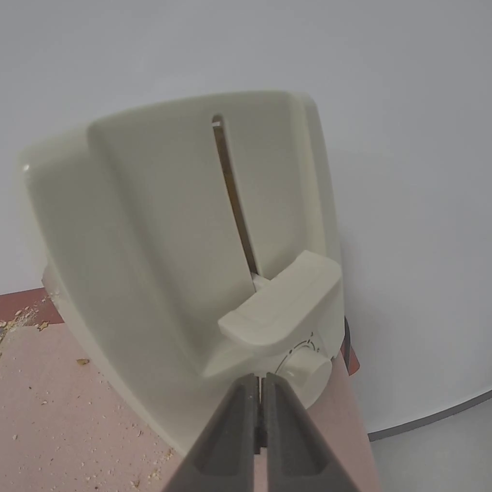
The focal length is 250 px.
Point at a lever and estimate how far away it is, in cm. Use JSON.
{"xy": [281, 314], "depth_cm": 8.2}
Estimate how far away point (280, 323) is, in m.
0.080
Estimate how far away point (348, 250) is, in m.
0.322
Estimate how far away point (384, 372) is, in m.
0.463
